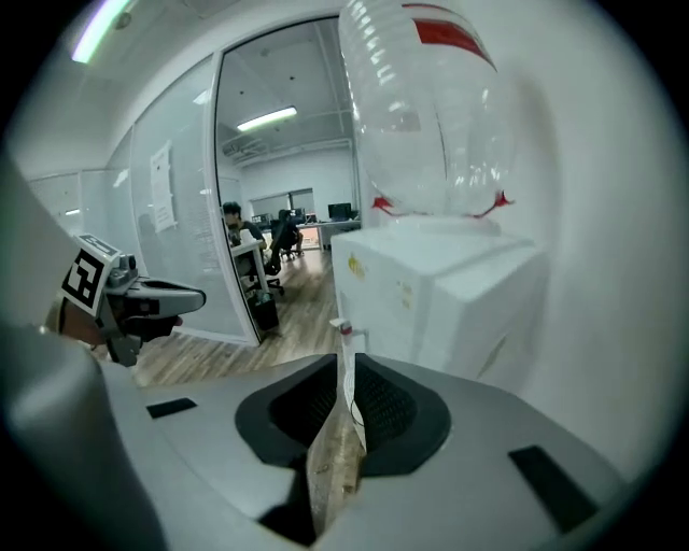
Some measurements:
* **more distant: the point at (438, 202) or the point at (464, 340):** The point at (438, 202)
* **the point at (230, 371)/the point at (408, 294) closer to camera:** The point at (408, 294)
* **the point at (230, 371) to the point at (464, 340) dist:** 136.3 cm
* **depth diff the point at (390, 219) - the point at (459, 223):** 8.3 cm
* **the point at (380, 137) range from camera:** 18.7 cm
